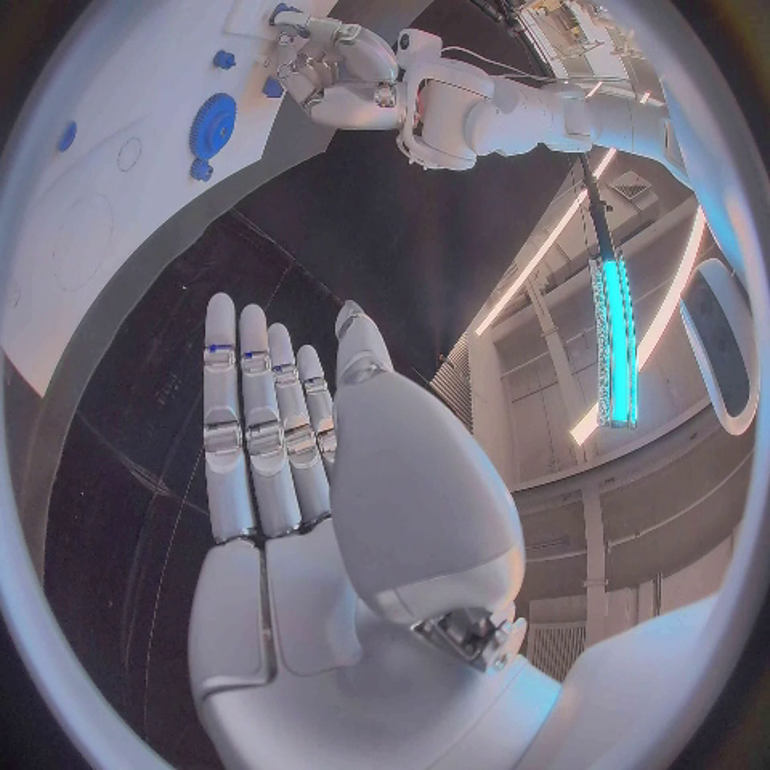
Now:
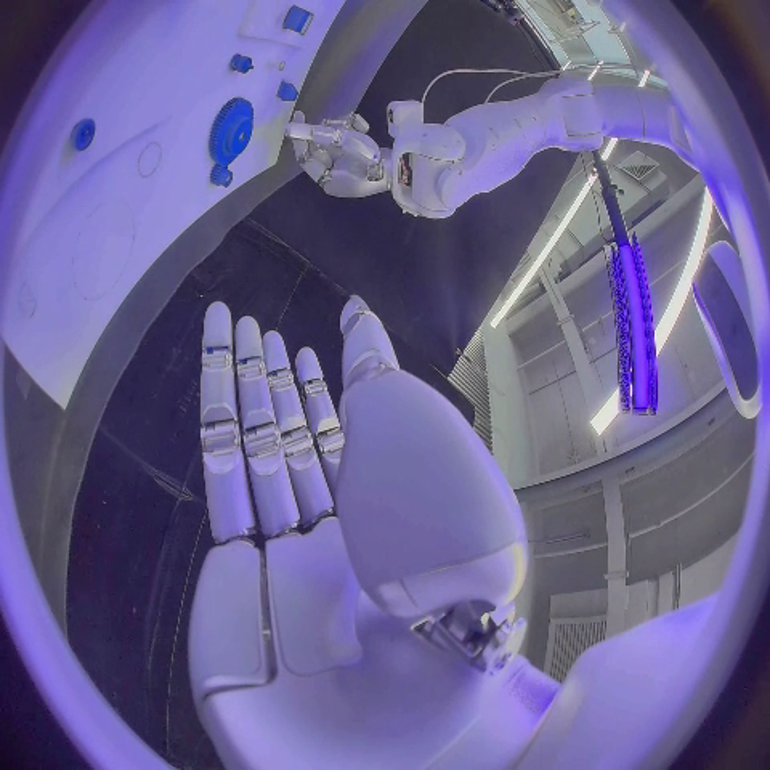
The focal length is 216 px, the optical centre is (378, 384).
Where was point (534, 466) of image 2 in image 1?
[515, 473]
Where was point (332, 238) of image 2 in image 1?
[319, 236]
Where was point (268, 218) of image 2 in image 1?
[255, 213]
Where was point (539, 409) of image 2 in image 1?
[521, 418]
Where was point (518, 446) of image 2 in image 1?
[499, 454]
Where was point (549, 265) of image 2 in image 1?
[536, 277]
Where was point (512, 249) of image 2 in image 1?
[499, 259]
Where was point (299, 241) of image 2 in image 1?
[285, 237]
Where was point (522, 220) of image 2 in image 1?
[510, 231]
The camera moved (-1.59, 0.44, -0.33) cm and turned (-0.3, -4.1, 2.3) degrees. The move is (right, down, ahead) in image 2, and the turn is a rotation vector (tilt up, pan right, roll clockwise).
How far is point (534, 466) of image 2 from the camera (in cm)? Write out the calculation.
Same point in image 1: (515, 473)
Lens distortion: too large to triangulate
Estimated depth ≈ 191.8 cm
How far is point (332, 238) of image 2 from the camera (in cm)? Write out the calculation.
Same point in image 1: (319, 236)
Lens distortion: too large to triangulate
Estimated depth ≈ 81.0 cm
